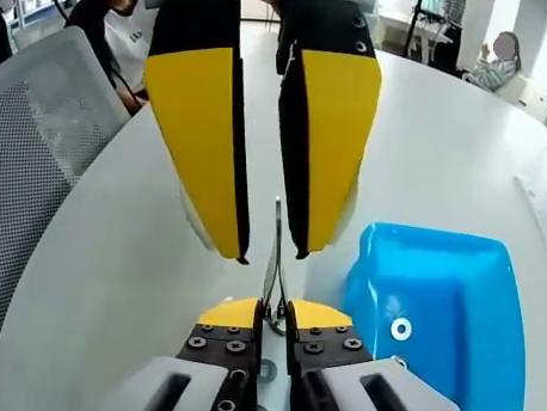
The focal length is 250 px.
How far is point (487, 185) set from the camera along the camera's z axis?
0.790 ft

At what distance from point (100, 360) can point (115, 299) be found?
0.154 ft

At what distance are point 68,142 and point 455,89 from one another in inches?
30.02

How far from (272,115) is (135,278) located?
0.230m

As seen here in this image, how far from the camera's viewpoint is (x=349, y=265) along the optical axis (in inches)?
6.85

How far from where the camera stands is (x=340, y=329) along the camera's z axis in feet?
0.279

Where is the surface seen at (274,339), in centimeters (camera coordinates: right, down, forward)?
(0.0, 8.2, 13.9)

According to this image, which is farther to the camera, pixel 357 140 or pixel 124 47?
pixel 124 47

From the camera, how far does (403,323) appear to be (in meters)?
0.140

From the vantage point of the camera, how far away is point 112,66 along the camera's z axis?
548 mm

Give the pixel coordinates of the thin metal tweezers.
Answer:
[274,265]

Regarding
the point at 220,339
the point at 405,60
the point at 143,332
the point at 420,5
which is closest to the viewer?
the point at 220,339

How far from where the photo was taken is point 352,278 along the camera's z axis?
146mm

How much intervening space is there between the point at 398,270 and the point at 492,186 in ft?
0.755

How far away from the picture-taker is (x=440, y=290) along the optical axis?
0.513 ft

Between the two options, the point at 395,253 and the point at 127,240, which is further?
the point at 127,240

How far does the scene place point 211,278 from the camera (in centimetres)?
16.2

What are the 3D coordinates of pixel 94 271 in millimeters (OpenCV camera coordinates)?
(-135, 53, 152)
